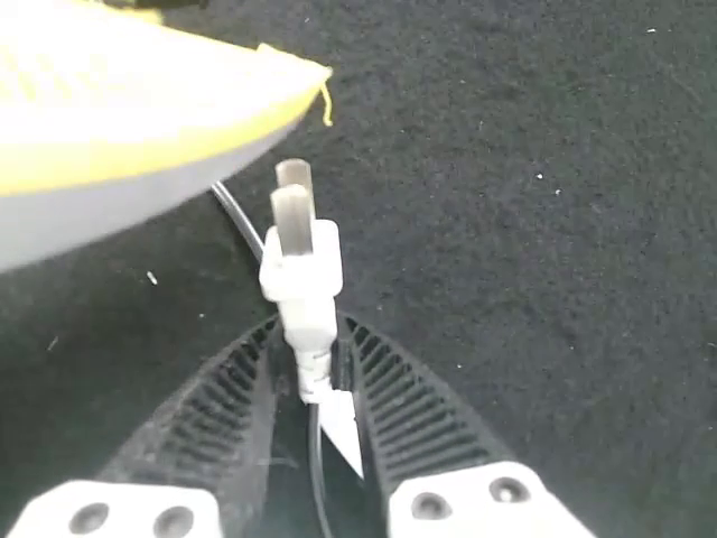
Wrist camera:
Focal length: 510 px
Say which is nearer to the lens: the white plug near (300, 263) or the surface at (149, 503).
Answer: The surface at (149, 503).
farther from camera: the surface at (694, 325) than the surface at (389, 436)?
Answer: Yep.
How far from the camera would you say the surface at (397, 247) is?
Answer: Roughly 17.2 cm from the viewpoint.
From the camera, how far is the surface at (661, 511)?
Answer: 17.3 cm.
